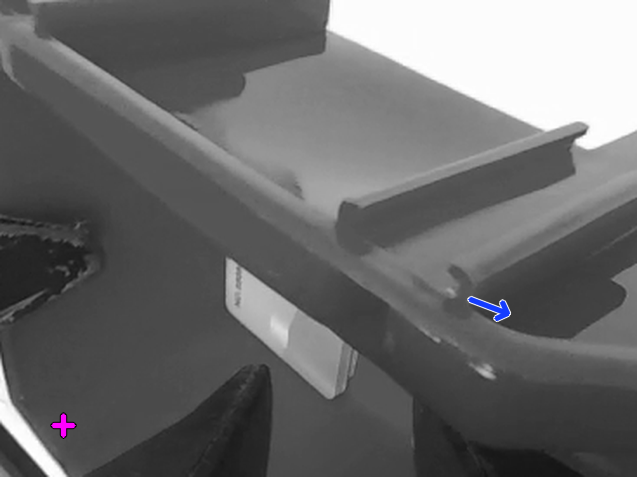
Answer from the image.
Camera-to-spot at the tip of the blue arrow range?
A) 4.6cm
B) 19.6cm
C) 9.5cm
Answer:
C
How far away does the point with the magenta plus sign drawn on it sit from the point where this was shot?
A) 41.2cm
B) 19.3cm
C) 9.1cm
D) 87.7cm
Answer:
B
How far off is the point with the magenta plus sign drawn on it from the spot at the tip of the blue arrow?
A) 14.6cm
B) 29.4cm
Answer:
A
